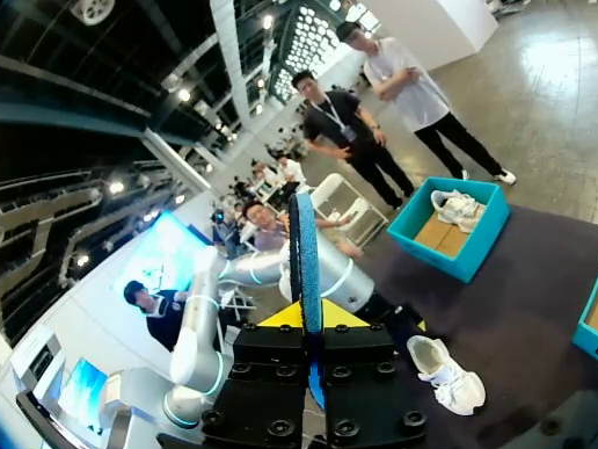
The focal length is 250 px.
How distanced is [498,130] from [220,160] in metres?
6.569

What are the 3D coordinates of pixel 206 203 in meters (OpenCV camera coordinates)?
(-2.281, -0.492, 5.721)

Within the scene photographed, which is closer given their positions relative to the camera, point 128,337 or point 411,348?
point 411,348

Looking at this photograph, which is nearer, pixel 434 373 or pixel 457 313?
pixel 434 373

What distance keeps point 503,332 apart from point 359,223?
1.928 meters

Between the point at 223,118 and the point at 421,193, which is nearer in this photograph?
the point at 421,193

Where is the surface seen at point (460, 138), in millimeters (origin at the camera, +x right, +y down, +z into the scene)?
(1210, -635, 1459)

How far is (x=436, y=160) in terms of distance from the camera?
2487 mm

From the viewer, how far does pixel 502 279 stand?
51.3 cm

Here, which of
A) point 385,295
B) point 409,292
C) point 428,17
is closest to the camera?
point 409,292

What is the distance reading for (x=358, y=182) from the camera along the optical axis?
3.747 m

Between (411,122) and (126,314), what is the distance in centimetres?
388.5

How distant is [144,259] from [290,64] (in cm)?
636.3

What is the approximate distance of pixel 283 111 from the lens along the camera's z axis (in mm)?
6301

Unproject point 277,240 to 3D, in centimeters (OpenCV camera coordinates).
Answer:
(-17.7, 13.4, 200.8)

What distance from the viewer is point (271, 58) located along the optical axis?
5.798 meters

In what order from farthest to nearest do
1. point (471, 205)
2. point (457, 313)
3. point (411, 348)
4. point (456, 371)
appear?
point (471, 205)
point (457, 313)
point (411, 348)
point (456, 371)

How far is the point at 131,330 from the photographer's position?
248.1cm

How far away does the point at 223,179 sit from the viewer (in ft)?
21.042

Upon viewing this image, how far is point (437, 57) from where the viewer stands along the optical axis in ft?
13.233

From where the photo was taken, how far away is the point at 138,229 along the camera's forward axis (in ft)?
17.370

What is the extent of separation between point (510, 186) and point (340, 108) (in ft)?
5.201

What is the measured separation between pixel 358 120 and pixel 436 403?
1955 millimetres
